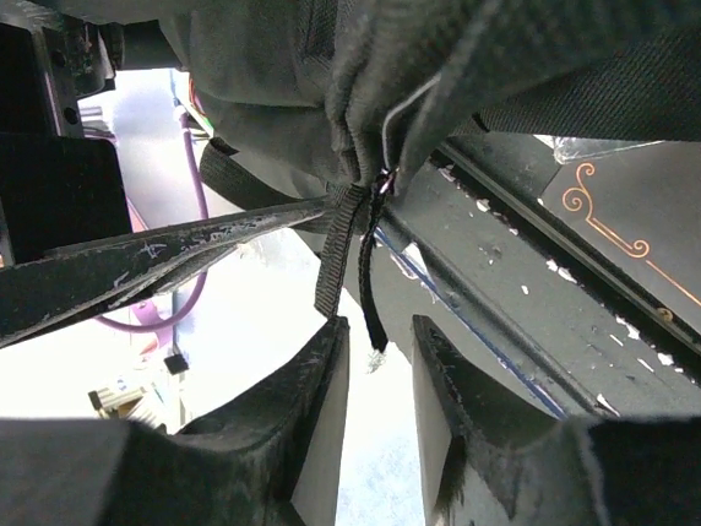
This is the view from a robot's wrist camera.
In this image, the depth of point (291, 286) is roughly 43.1 cm.
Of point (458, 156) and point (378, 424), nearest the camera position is point (458, 156).
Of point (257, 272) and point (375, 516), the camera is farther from point (257, 272).
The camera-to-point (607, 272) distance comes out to 20.6 cm.
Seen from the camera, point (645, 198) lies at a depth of 15.4 cm.
